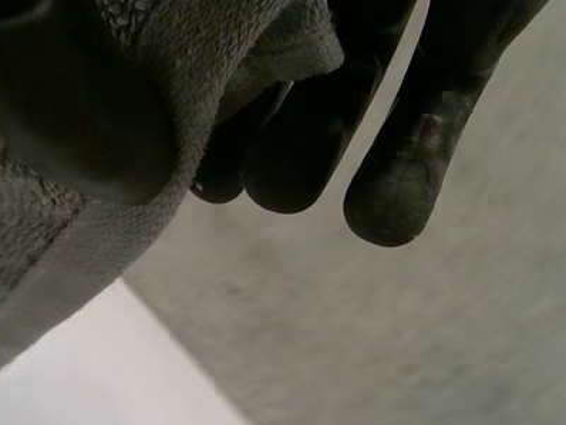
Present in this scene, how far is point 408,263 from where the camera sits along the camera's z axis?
670 millimetres

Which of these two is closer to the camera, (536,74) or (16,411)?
(16,411)

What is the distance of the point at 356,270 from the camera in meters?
0.68

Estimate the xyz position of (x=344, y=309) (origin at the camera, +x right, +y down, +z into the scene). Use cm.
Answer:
(7.3, 11.7, 68.8)

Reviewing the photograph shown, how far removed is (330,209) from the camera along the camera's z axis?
673mm

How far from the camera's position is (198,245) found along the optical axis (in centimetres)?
69.9

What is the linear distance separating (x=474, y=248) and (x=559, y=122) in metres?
0.15

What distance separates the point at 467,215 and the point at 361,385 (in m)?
0.24

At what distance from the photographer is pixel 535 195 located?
0.64 metres

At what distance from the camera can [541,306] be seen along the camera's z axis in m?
0.66

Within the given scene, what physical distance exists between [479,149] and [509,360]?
0.24 meters

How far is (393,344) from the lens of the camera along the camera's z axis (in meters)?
0.69

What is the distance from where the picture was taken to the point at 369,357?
0.69 meters

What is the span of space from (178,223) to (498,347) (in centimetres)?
40.4

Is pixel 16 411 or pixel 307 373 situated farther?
pixel 307 373

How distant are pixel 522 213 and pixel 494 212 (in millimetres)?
29

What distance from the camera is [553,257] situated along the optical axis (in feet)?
2.13

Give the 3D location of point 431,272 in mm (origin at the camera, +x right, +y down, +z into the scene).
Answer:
(169, 70, 668)

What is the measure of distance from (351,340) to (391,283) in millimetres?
86

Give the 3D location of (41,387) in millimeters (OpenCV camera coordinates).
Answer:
(-209, 152, 458)
